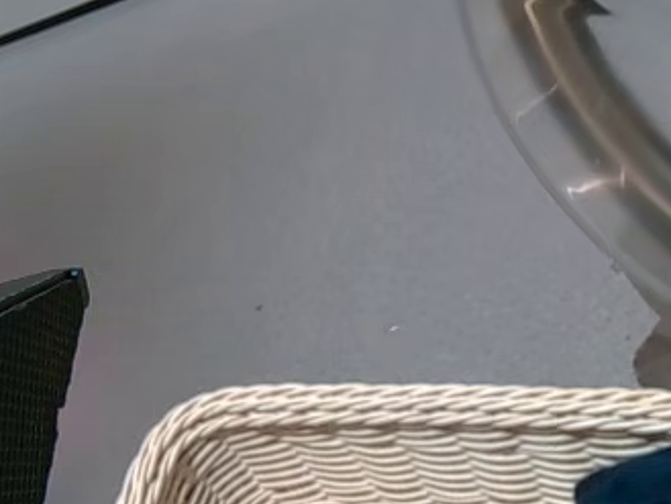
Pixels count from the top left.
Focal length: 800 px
Input: How far off is the spot at [64, 49] from whoever took this picture?
Output: 7.1 ft.
Input: How far into the scene is the spot at [343, 190], counting from the camera?
Output: 3.8 ft.
Input: What's the camera's distance to the spot at [317, 119]?
Output: 4.4 ft.
Input: What is the distance between the camera and the spot at [523, 409]?
Output: 1.0 ft.
Input: What depth would a depth sensor at the camera report for the spot at [260, 37]?
Output: 5.5 ft.
Input: Of the spot at [380, 76] and the spot at [90, 458], is the latter farther from the camera? True or false?
Output: False.
